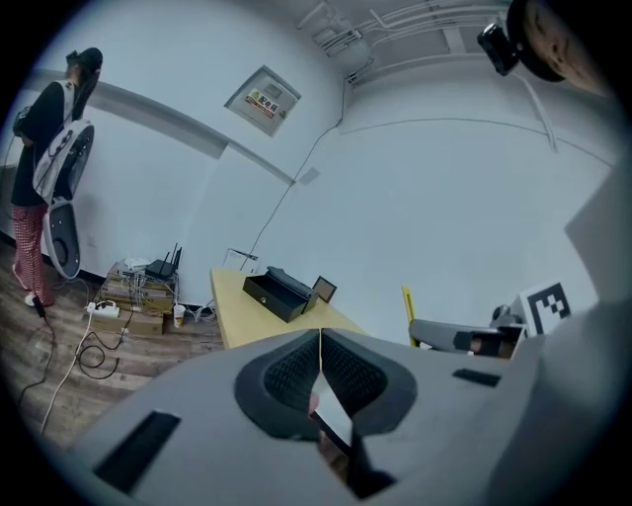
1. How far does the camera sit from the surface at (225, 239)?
1.136 m
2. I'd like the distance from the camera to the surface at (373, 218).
0.815 m
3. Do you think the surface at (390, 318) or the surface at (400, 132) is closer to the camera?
The surface at (390, 318)
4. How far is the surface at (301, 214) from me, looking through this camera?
1.265 m
